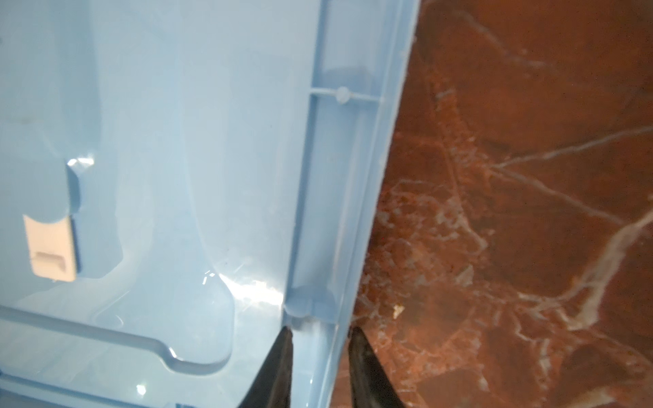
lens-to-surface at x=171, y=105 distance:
80 millimetres.
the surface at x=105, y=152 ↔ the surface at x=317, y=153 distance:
79 millimetres.
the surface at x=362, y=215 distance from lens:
84 millimetres.
